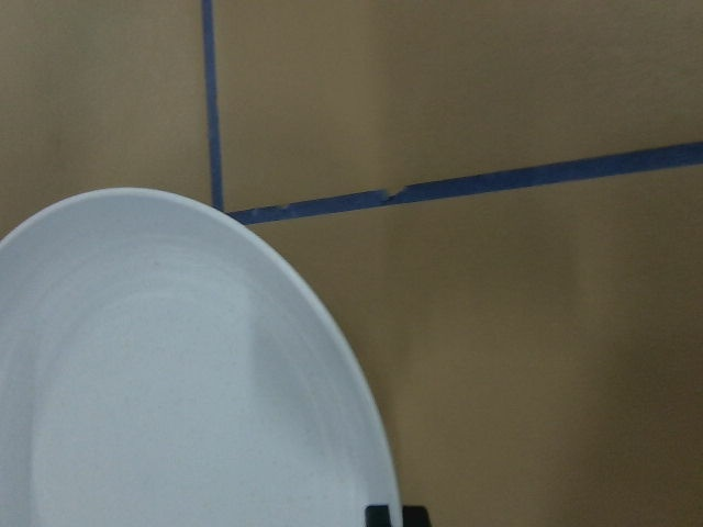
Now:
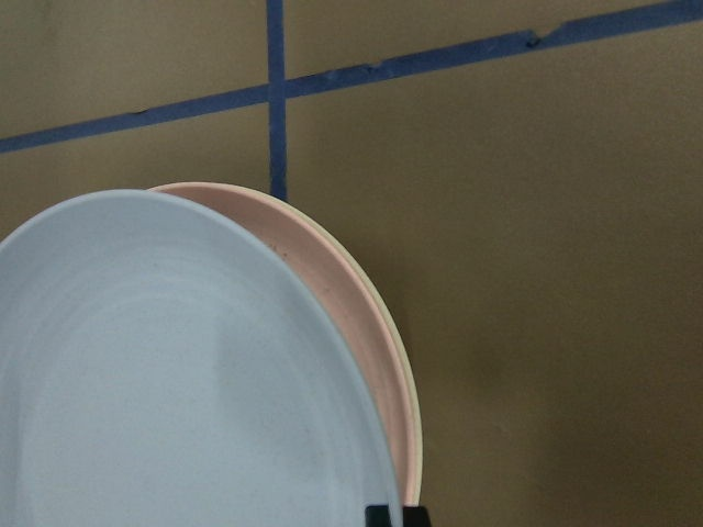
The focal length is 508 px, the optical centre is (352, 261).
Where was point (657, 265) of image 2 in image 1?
[470, 369]
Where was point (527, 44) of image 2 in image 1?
[383, 200]
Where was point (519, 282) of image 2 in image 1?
[381, 377]
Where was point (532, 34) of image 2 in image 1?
[385, 193]
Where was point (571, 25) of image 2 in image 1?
[411, 188]
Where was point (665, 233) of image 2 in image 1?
[474, 346]
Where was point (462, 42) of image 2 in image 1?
[341, 195]
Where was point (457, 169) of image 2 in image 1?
[339, 290]
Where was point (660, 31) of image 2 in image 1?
[468, 197]
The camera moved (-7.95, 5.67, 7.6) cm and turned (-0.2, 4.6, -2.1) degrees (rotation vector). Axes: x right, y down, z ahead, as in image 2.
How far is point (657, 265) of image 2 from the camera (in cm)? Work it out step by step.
In image 1: (470, 369)
Lens distortion: small
Without the rotation = (470, 369) rotated by (0.2, -4.6, 2.1) degrees = (424, 369)
Disparity in x = 424 - 657 = -233 px
Pixels from centre = 424 - 352 = 72 px
Depth = (focal length · move right - pixels from centre · move ahead) / disparity = (508 · (-7.95) - 72 · 7.6) / (-233) = (-4038.6 - 547.2) / (-233) = -4585.8 / (-233) = 19.7 cm
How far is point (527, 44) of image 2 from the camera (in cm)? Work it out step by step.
In image 1: (383, 200)
Lens distortion: small
Without the rotation = (383, 200) rotated by (0.2, -4.6, 2.1) degrees = (344, 199)
Disparity in x = 344 - 527 = -183 px
Pixels from centre = 344 - 352 = -8 px
Depth = (focal length · move right - pixels from centre · move ahead) / disparity = (508 · (-7.95) - (-8) · 7.6) / (-183) = (-4038.6 - (-60.8)) / (-183) = -3977.8 / (-183) = 21.7 cm
